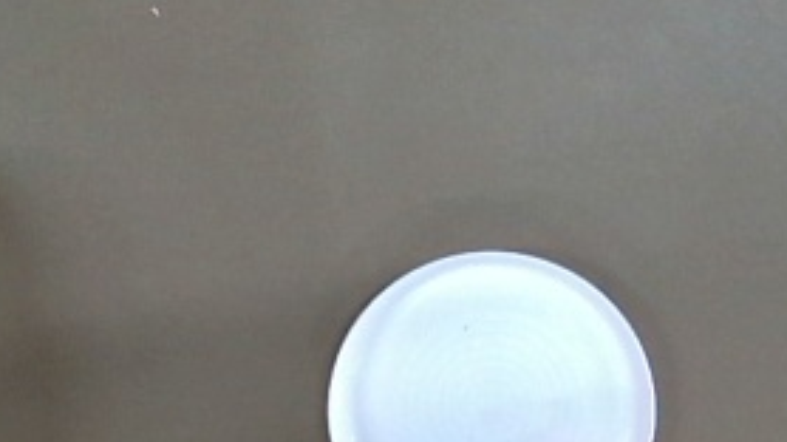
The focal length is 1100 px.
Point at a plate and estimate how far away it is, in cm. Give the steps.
Pixel: (493, 369)
Edges: (329, 412), (655, 412)
Size in the image = 655 − 329 = 326 px
Actual size ≈ 18.4 cm
Distance from the camera = focal length × actual size / size in the image = 1100 × 18.4 / 326 = 62.1 cm
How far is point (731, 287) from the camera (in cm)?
62.1
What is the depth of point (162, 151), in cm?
62.0
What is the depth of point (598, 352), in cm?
62.5
